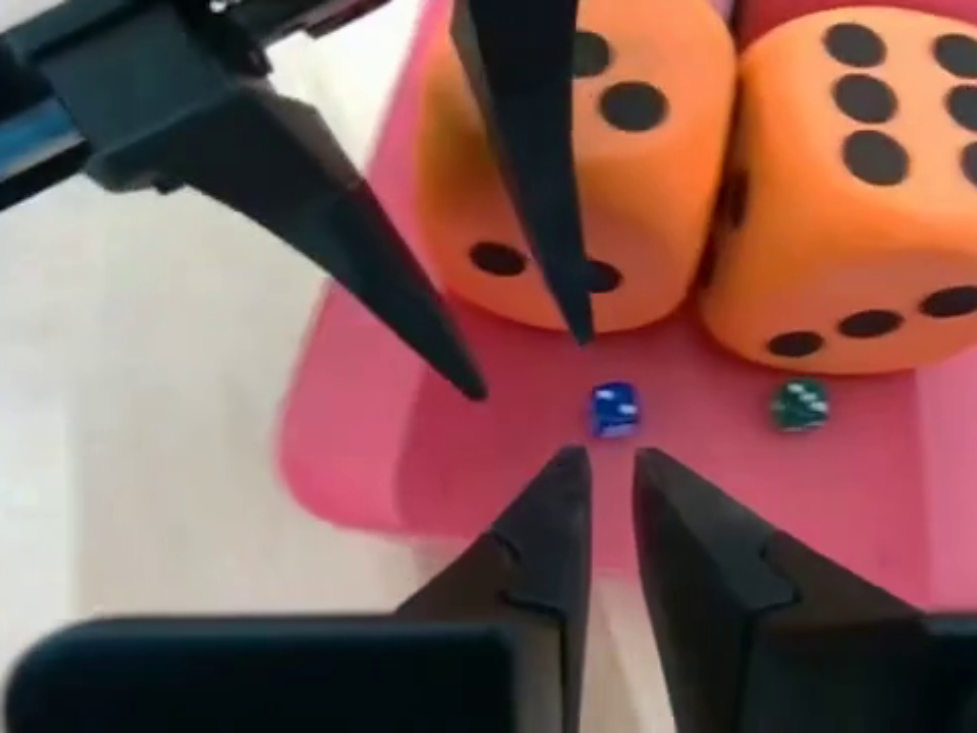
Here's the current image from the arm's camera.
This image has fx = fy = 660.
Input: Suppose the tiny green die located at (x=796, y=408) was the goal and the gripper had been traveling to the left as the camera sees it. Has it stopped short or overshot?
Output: overshot
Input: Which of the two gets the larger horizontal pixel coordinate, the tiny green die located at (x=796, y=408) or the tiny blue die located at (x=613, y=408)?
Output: the tiny green die
